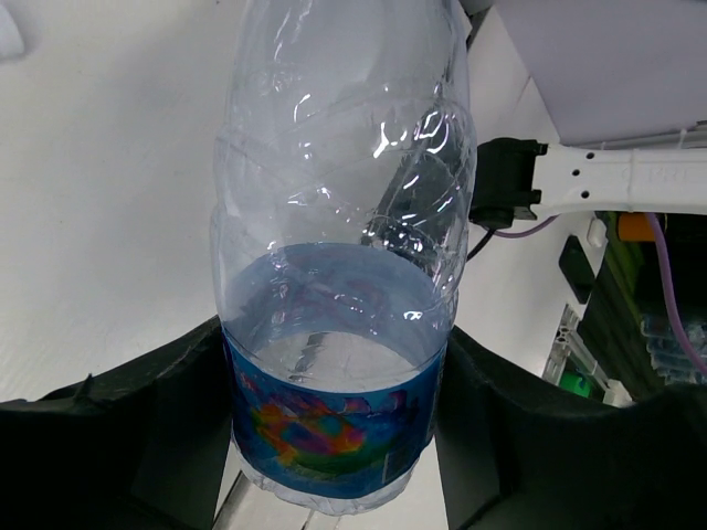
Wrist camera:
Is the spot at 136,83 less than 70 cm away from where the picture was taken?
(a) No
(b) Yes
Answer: b
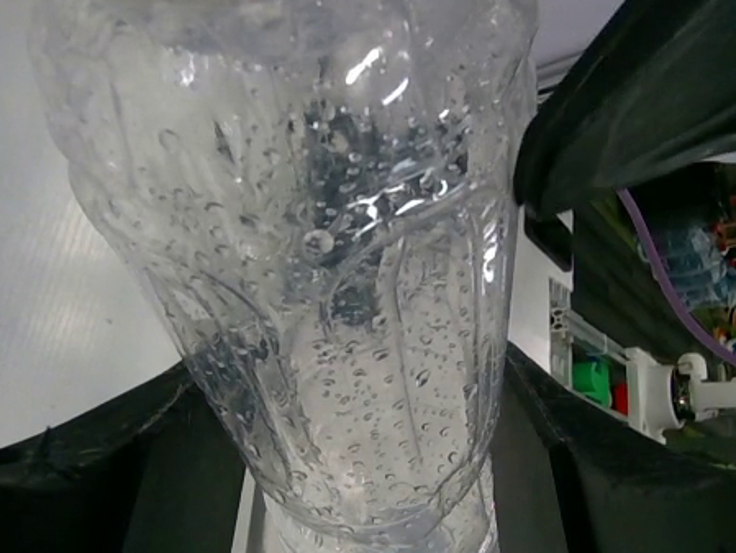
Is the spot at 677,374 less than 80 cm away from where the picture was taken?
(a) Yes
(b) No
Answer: b
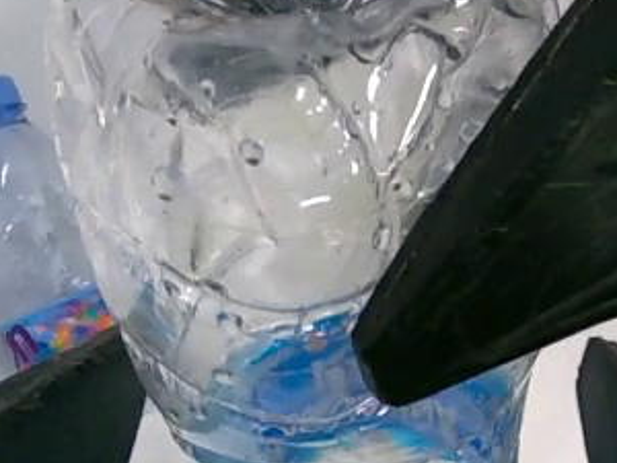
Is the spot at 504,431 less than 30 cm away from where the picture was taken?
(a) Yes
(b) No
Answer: a
